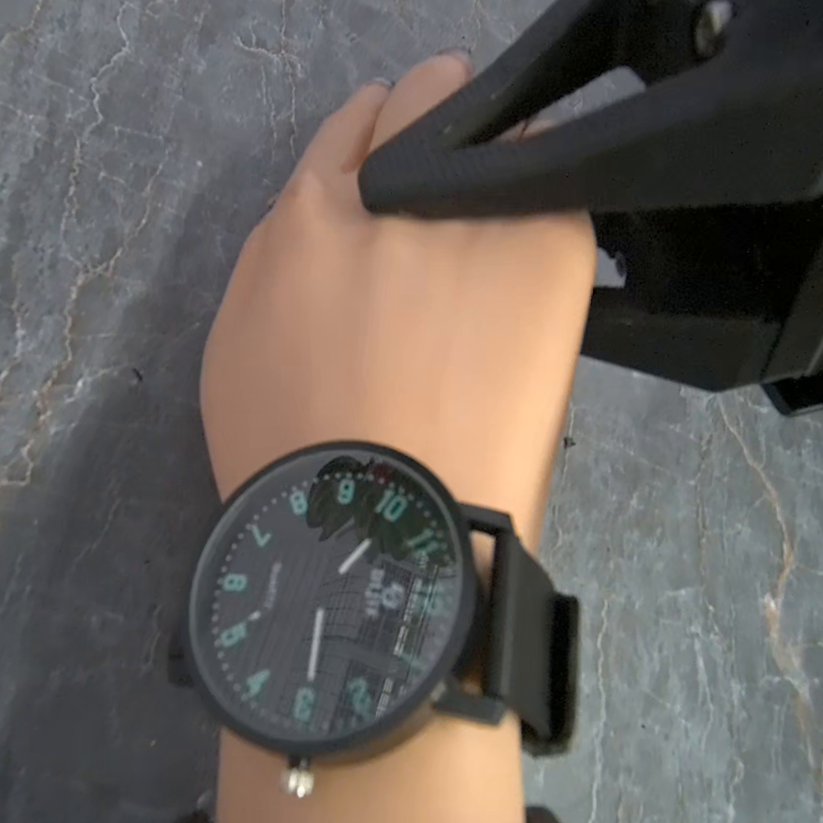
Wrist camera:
> What's the depth to the watch?
I'd say 9.0 cm.
> longest dimension the watch
I make the watch about 5.8 cm.
> Is the watch small enough across to fit a 2 cm opening?
Nope
